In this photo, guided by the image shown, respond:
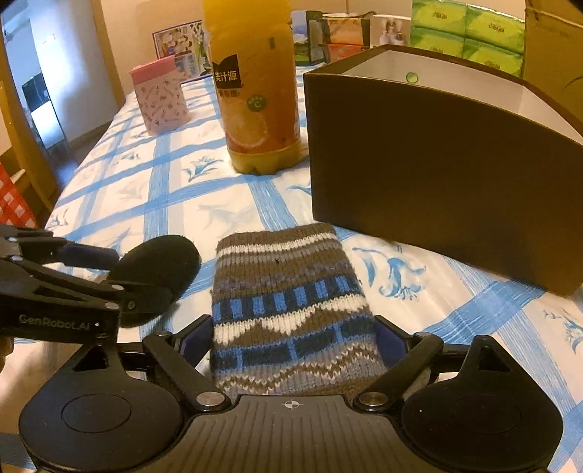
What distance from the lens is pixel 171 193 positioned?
0.920ft

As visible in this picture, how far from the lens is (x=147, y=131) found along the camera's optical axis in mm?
461

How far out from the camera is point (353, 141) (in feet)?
0.527

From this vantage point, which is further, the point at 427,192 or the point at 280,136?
the point at 280,136

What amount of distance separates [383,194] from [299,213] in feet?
0.262

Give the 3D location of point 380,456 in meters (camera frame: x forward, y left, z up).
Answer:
(0.040, -0.018, -0.043)

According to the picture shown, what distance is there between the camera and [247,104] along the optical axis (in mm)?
241

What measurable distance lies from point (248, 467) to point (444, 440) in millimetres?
41

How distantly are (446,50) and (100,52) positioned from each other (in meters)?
2.871

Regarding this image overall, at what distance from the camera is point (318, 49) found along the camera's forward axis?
75.1 cm

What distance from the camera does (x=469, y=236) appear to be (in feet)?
0.528

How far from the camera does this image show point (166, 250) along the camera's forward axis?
0.600ft

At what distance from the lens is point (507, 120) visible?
10.2cm

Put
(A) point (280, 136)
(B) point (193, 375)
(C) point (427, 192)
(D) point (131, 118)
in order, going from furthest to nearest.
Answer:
1. (D) point (131, 118)
2. (A) point (280, 136)
3. (C) point (427, 192)
4. (B) point (193, 375)

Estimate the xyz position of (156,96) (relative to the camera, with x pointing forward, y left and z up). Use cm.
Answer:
(39.0, 22.9, 24.2)

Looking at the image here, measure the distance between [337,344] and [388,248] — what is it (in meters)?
0.098

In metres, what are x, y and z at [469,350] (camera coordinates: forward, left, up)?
(0.075, -0.061, -0.038)

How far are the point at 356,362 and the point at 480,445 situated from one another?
3.12 inches

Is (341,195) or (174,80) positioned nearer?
(341,195)

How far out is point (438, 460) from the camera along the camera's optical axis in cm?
3.5

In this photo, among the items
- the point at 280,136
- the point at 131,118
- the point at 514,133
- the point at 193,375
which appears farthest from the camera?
the point at 131,118

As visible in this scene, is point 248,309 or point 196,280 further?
point 196,280

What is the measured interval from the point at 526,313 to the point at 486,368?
0.116 metres
